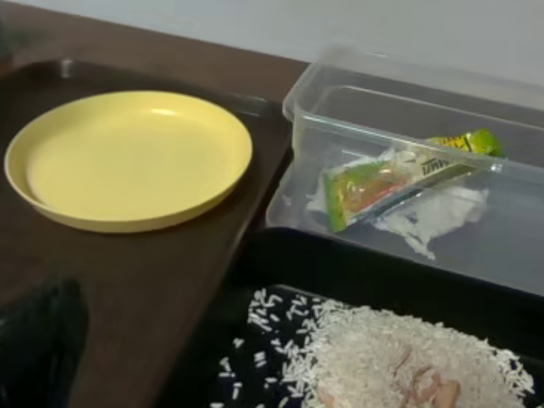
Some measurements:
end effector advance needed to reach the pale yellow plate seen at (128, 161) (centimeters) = 27.9
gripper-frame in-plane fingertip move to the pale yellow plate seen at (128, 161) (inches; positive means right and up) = -6.1, -4.4
